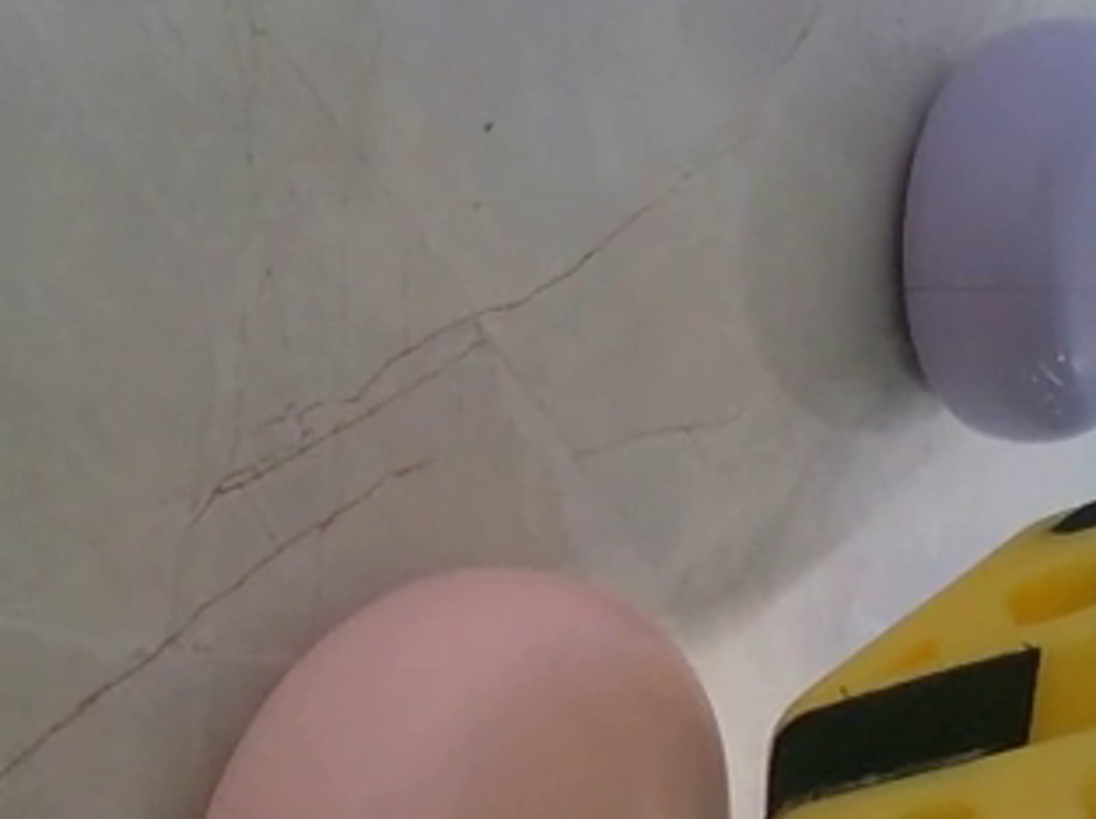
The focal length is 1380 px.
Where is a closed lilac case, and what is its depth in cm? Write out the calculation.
Pixel: (1038, 229)
Opposite edges: (1038, 22), (1038, 439)
Span in pixels = 439 − 22 = 417 px
Physical span ≈ 4.8 cm
Distance from the camera = focal length × physical span / span in pixels = 1380 × 4.8 / 417 = 15.9 cm
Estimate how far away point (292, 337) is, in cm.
9.9
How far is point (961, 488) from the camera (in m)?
0.186
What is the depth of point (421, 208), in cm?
10.6
